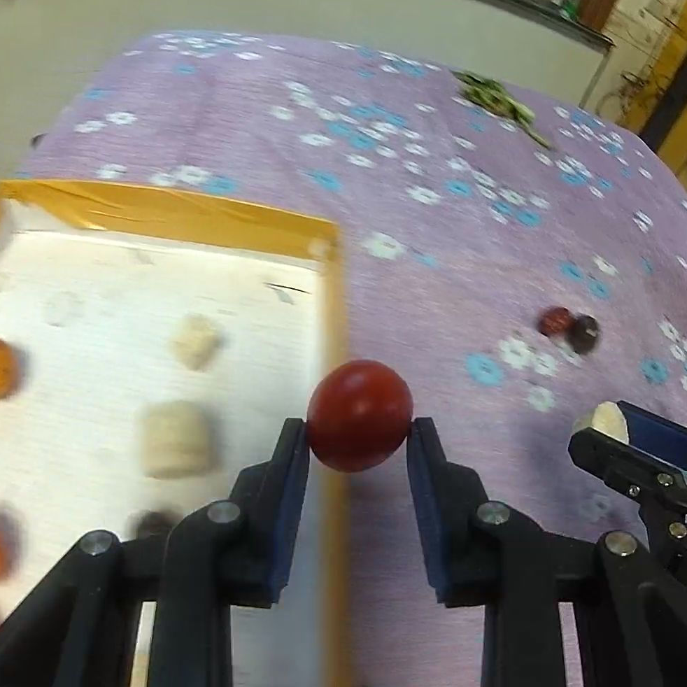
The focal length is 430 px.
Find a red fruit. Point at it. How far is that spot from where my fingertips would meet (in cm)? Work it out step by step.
Where the fingertips would meet: pixel (354, 431), depth ≈ 13.1 cm
Red fruit: pixel (360, 410), depth ≈ 10.9 cm
Forward = object depth − fingertip depth = 10.9 − 13.1 = -2.2 cm
Right of the fingertips ≈ 0.2 cm
Down from the fingertips ≈ -1.1 cm
Straight-line distance = √(forward² + right² + down²) = √((-2.2)² + 0.2² + (-1.1)²) = 2.5 cm
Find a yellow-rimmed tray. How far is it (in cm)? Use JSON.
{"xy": [88, 274], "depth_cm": 22.1}
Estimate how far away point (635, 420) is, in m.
0.165
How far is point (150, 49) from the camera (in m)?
0.425
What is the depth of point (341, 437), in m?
0.110
